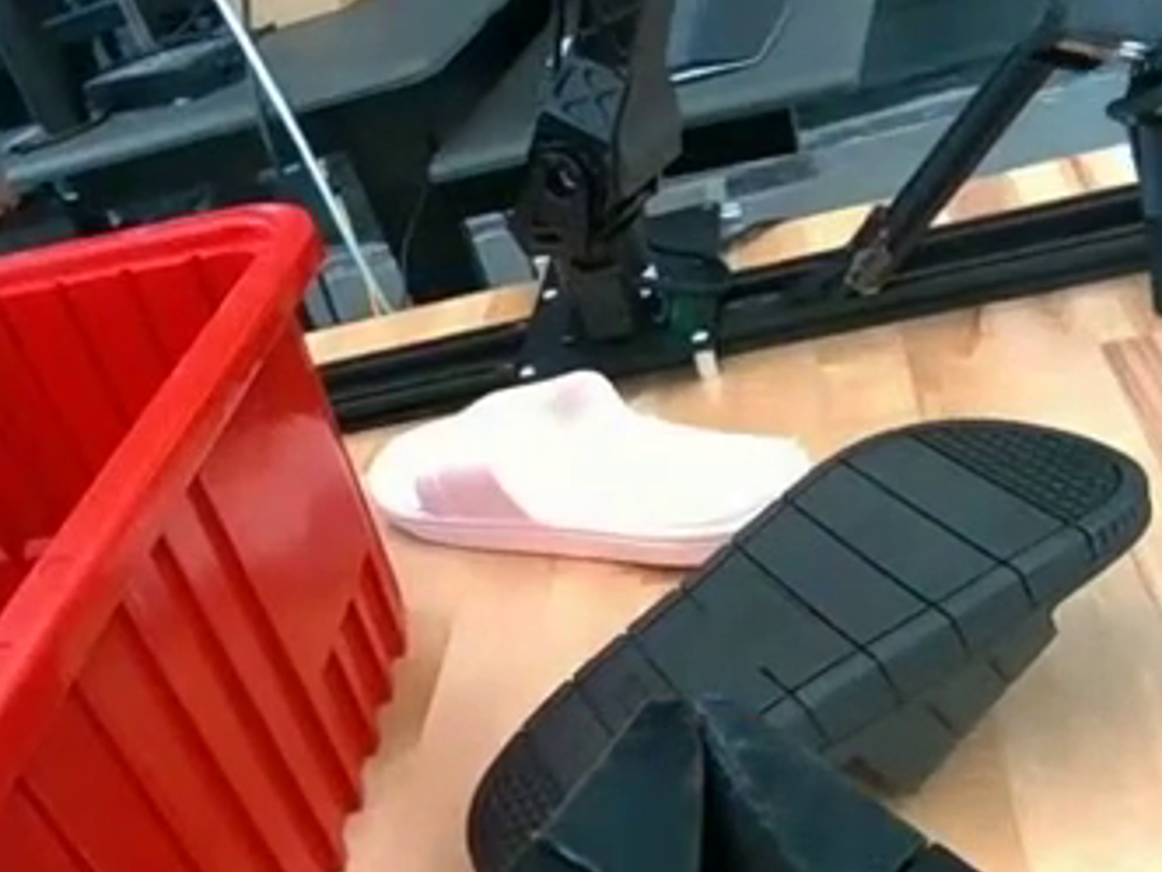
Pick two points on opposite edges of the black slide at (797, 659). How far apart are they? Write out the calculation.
True size ≈ 11.1 cm
Edges: (711, 557), (908, 789)
Size in pixels = √((908 − 711)² + (789 − 557)²) = 304 px
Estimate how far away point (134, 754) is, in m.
0.31
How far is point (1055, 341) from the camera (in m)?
0.61
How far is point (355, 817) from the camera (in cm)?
46.9
